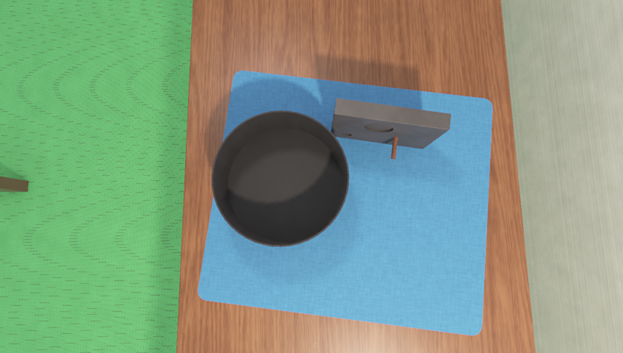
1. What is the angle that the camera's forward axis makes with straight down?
9 degrees
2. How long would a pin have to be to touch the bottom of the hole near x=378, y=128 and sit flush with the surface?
4 millimetres
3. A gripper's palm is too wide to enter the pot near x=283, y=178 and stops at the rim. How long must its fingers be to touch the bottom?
80 millimetres
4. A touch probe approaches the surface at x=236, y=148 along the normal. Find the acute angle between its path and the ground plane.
1 degree
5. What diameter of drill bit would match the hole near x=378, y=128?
41 millimetres
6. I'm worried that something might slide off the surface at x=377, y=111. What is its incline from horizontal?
0 degrees
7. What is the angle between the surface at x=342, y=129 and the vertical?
1 degree
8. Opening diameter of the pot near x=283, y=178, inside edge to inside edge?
185 millimetres
